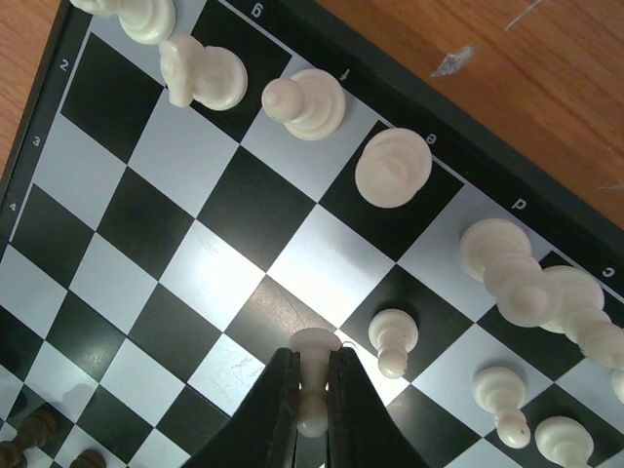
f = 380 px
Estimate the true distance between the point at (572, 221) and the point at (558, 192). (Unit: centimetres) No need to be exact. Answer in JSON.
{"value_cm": 1}

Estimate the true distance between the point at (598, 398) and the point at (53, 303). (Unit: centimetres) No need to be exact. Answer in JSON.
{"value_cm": 21}

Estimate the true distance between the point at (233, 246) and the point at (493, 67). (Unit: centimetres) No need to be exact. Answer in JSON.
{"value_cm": 10}

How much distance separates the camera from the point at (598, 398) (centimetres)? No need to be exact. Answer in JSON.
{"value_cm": 12}

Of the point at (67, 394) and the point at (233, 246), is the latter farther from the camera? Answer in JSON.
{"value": false}

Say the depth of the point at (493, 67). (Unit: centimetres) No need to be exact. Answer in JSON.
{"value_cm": 12}

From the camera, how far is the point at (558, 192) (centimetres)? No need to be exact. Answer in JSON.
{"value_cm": 11}

